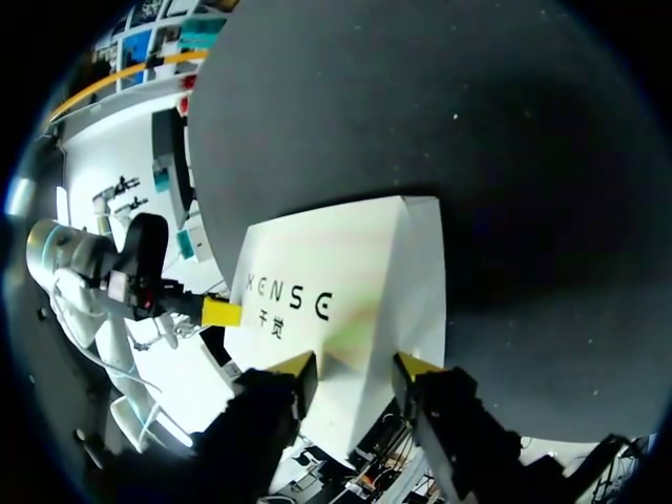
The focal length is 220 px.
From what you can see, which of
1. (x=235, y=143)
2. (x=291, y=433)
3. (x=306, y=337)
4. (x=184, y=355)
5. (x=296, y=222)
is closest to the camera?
(x=291, y=433)

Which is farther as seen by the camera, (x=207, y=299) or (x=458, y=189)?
(x=207, y=299)

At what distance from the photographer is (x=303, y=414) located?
0.257 ft

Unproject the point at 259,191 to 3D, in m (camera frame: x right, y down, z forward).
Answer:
(-0.121, -0.103, 0.262)

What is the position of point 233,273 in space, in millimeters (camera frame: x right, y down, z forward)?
(-305, 12, 515)

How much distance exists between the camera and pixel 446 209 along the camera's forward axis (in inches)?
4.83

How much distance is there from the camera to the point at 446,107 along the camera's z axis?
0.09m

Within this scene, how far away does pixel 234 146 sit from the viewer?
0.27 meters

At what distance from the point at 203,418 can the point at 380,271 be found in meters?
4.08

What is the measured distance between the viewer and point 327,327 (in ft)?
0.39

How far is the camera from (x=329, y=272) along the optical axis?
0.413 ft

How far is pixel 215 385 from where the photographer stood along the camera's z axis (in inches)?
102.24

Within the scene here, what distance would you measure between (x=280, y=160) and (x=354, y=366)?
211mm

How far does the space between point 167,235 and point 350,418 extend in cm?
26.5

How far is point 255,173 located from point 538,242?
304mm

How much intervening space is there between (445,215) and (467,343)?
10.0 cm

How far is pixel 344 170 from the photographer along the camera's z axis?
161 millimetres

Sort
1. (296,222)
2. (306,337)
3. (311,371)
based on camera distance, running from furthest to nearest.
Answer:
1. (296,222)
2. (306,337)
3. (311,371)

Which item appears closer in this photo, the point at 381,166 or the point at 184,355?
the point at 381,166

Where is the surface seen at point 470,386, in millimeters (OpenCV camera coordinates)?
(47, 46, 67)

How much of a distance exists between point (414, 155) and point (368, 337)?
4.33 inches

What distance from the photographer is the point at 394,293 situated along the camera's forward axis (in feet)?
0.34

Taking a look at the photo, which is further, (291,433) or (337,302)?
(337,302)
